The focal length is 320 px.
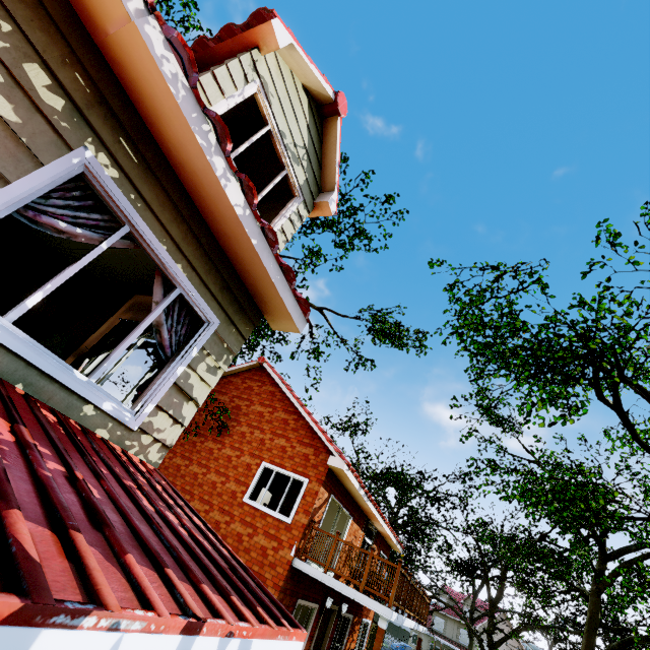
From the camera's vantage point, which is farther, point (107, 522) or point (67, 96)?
point (67, 96)

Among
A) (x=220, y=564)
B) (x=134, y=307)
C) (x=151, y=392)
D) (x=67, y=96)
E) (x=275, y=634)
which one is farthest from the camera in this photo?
(x=134, y=307)

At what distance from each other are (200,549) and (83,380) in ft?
5.40

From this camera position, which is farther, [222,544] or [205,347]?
[205,347]

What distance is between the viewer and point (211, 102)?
341cm

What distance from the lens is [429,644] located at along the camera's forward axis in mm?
45125

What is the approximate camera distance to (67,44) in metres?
2.34

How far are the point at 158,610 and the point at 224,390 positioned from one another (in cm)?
1458

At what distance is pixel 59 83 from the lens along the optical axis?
2.33 metres

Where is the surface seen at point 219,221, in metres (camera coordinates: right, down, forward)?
(-1.11, -1.09, 3.44)

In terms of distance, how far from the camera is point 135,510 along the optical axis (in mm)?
1886

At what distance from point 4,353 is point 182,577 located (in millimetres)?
1923

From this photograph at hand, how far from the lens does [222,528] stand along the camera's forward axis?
10734 mm

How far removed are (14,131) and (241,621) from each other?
3.23 m

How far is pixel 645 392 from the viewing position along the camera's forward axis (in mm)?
8508

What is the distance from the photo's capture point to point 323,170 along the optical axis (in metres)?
5.38

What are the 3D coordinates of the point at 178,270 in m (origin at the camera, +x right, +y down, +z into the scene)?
(-1.48, -0.55, 3.28)

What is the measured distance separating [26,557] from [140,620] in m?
0.41

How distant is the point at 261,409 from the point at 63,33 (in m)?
12.6

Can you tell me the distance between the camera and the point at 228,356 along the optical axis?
401cm

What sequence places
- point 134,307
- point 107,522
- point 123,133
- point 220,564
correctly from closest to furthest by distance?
point 107,522 → point 220,564 → point 123,133 → point 134,307

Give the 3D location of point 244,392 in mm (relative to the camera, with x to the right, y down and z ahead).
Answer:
(-3612, 3021, 14539)

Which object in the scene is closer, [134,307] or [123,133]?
[123,133]
